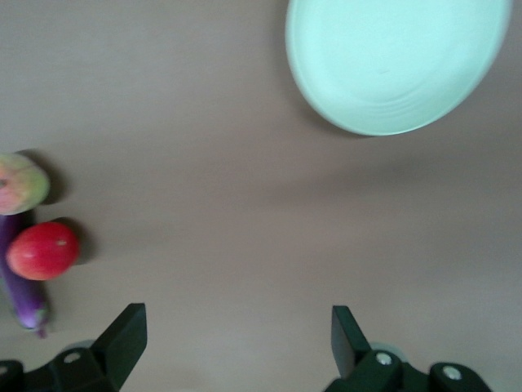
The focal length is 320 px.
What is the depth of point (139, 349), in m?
0.142
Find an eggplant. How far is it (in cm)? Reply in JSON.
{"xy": [26, 293], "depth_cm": 47.2}
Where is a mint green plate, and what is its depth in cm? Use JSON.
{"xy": [383, 67], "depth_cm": 36.5}
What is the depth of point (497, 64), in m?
0.365
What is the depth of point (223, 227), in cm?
45.5
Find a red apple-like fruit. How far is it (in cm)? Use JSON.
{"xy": [44, 251], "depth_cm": 40.7}
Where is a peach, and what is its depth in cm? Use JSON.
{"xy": [24, 183], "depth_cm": 38.2}
